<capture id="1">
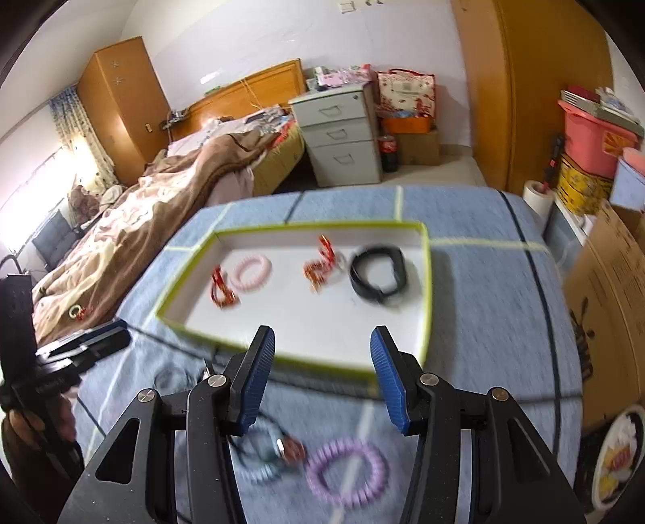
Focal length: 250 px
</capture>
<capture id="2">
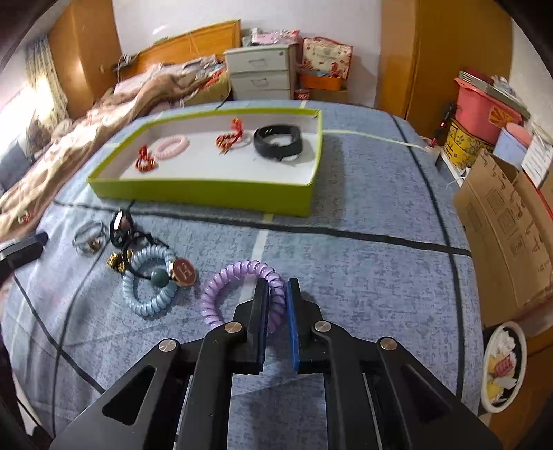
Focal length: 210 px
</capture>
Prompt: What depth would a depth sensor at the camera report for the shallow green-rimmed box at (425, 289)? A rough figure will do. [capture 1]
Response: 182 millimetres

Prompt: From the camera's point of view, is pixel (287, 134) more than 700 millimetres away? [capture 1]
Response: yep

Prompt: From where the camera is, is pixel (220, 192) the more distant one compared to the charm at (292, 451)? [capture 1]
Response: yep

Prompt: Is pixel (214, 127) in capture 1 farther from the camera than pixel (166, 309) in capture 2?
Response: yep

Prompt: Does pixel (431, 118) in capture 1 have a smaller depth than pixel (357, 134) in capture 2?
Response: nope

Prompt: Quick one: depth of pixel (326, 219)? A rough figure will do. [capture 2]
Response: 162 millimetres

